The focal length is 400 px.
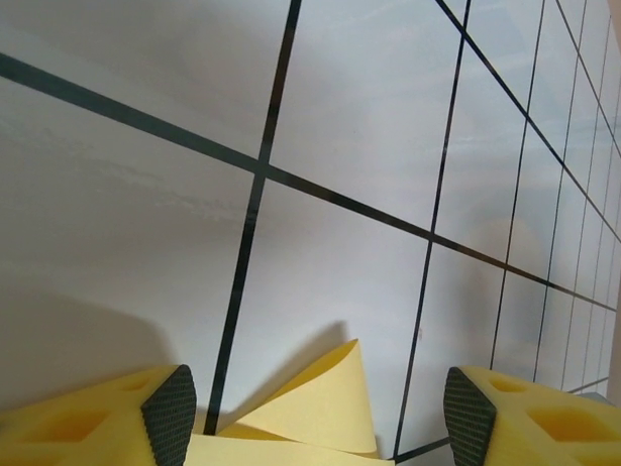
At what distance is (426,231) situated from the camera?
178 mm

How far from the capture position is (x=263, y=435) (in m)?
0.114

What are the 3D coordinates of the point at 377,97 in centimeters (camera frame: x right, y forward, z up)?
(2.4, 14.7, 5.0)

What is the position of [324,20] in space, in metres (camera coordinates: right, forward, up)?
(0.004, 0.125, 0.067)

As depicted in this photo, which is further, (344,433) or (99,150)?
(344,433)

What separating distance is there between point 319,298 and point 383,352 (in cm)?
4.7

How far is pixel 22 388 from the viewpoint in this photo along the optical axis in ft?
0.247

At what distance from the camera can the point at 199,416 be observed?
102 mm

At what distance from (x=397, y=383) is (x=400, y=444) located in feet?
0.096

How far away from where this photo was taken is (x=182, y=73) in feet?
0.309

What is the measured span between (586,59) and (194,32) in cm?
39.8

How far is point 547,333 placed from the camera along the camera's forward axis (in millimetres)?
333

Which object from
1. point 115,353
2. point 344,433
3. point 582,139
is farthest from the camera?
point 582,139

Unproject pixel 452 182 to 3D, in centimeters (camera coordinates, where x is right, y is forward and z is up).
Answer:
(6.9, 19.2, 2.5)

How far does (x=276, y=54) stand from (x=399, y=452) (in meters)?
0.167

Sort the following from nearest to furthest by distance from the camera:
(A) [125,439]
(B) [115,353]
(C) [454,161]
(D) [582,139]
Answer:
(A) [125,439] < (B) [115,353] < (C) [454,161] < (D) [582,139]

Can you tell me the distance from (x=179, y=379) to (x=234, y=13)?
3.57 inches

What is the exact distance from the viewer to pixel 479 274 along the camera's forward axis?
22.2 centimetres

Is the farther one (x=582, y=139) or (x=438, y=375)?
(x=582, y=139)

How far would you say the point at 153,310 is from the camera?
0.093 metres

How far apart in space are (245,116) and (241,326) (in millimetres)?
57

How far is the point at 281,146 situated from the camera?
116 mm
